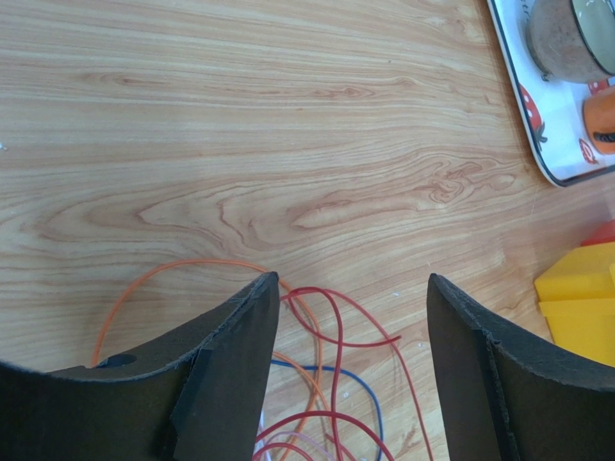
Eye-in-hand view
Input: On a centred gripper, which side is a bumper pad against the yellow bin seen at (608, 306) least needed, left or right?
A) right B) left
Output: B
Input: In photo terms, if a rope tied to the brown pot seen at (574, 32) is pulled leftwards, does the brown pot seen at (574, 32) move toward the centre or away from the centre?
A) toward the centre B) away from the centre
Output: A
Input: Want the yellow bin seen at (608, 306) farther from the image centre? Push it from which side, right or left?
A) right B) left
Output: B
